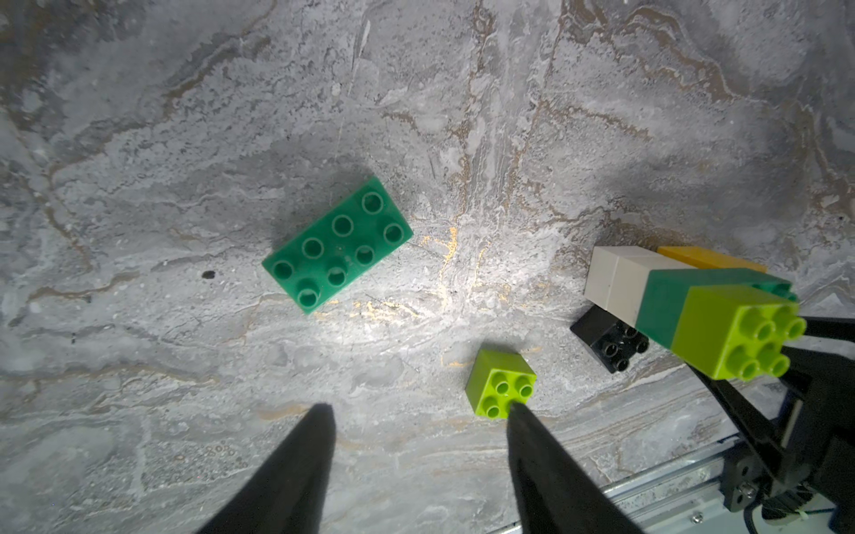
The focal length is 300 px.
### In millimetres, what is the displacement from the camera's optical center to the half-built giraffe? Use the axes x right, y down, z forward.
(117, 21, 143)

